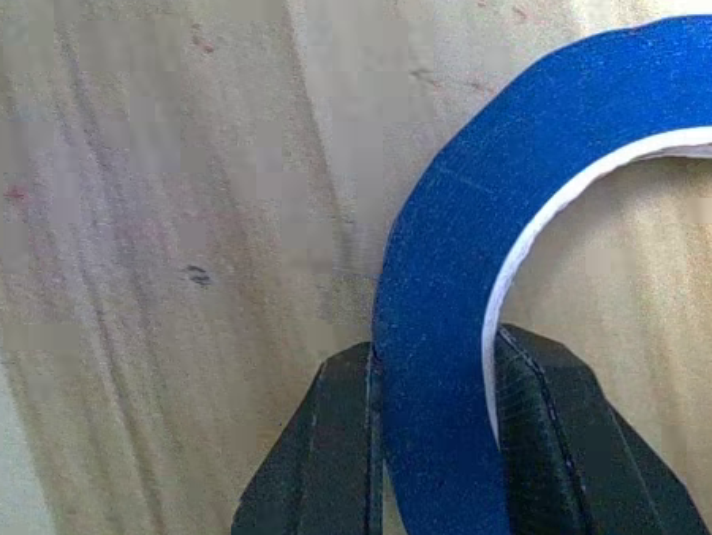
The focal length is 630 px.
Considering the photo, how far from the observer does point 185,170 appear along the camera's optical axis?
0.111 metres

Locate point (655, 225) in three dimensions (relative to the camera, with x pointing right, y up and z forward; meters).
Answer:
(0.056, 0.008, 0.114)

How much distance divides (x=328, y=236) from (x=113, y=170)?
3.9 cm

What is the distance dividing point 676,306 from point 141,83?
0.105 meters

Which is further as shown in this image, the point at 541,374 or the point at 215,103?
the point at 215,103

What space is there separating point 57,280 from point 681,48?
0.112 m

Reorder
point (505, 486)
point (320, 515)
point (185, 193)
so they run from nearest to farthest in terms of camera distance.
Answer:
point (320, 515)
point (505, 486)
point (185, 193)

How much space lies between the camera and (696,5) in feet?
0.394

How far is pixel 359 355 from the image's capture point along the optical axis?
0.088 metres

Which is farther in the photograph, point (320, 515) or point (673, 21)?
point (673, 21)

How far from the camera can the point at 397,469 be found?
0.320 feet

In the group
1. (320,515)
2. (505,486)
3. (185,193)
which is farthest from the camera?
(185,193)

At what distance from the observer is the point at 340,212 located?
11.3 cm

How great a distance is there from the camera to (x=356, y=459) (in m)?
0.068

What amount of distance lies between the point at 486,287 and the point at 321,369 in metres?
0.030

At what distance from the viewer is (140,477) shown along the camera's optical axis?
0.358 feet

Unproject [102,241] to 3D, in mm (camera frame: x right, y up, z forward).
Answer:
(-44, 4, 109)

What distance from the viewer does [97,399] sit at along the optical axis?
0.109 m

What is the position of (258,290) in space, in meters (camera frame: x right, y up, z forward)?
(-0.017, -0.004, 0.111)

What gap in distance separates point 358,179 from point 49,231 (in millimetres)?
54

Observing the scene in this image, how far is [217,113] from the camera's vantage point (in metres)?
0.111

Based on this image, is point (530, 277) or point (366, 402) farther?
point (530, 277)
